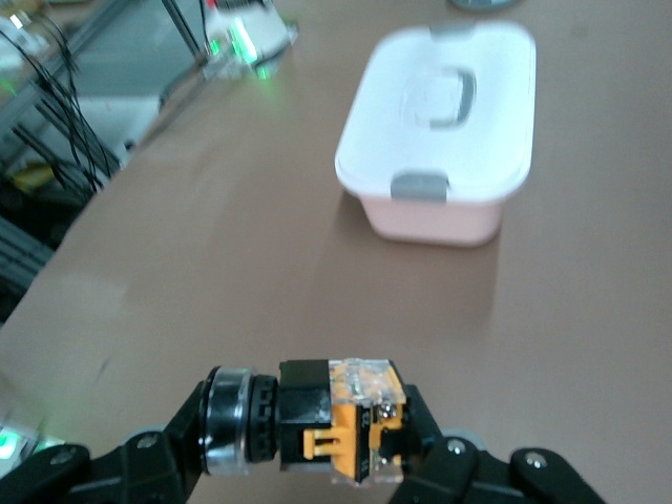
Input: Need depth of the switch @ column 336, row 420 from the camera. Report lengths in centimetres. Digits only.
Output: 13
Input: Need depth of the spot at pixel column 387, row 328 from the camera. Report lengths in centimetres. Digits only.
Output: 55
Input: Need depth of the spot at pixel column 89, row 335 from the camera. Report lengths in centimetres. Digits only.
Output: 66
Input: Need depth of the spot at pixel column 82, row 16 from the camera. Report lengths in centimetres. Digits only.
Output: 134
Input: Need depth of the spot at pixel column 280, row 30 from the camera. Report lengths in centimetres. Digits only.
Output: 96
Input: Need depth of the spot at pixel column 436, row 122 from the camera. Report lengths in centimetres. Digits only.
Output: 52
